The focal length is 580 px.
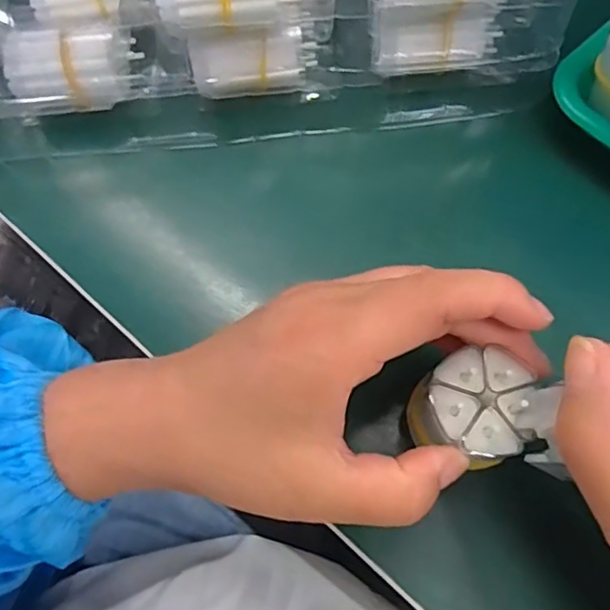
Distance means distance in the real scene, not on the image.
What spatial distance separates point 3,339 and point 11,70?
0.459 ft

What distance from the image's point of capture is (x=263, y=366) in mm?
187

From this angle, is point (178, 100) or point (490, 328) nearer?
point (490, 328)

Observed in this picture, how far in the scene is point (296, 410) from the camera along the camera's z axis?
0.590 ft

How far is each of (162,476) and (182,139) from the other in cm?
18.7

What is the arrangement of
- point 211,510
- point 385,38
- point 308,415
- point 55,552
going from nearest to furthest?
point 308,415 → point 55,552 → point 385,38 → point 211,510

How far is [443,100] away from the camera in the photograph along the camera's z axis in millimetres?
308

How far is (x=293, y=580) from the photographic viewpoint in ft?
1.079

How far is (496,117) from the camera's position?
1.008ft

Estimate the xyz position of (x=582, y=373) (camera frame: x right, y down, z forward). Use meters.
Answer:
(0.078, 0.019, 0.164)

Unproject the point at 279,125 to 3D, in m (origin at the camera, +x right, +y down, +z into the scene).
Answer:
(-0.014, -0.096, 0.307)

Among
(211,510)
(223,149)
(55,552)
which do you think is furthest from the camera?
(211,510)

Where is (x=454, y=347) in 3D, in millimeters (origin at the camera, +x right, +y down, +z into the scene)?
(54, 15, 211)

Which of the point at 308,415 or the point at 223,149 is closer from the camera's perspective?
the point at 308,415

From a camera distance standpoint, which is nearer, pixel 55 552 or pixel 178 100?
pixel 55 552

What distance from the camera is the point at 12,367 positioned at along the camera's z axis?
249mm

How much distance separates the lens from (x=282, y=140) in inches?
12.19

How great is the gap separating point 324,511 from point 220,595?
0.174 metres

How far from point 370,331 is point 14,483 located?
0.455ft

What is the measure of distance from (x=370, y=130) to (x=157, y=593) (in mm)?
274

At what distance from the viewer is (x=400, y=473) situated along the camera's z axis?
0.620 ft

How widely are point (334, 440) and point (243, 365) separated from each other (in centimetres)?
3.9

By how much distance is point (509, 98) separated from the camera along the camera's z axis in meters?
0.310
